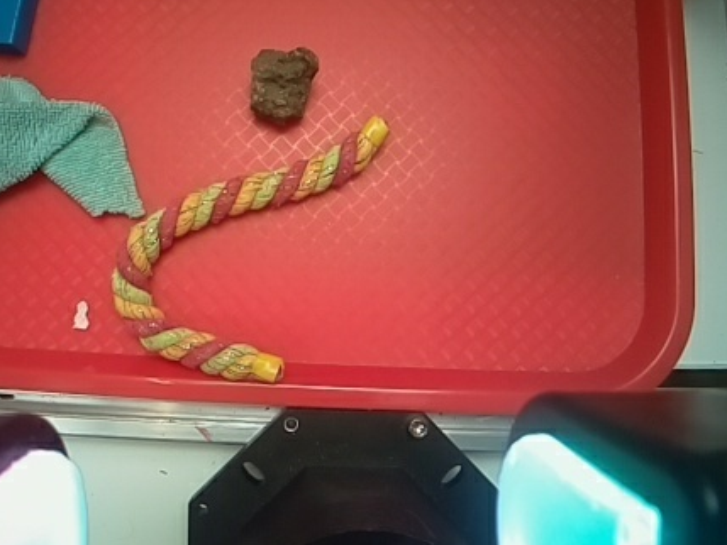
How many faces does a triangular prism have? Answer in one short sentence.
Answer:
A triangular prism has five faces.
Between the cloth seen at (x=26, y=149) and the spot at (x=310, y=5), which is at greater depth? Tell me briefly.
Answer:
Probably the spot at (x=310, y=5).
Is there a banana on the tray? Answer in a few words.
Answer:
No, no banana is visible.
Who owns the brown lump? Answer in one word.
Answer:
Unknown
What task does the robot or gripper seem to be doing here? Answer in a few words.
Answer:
Probably handling objects on a tray
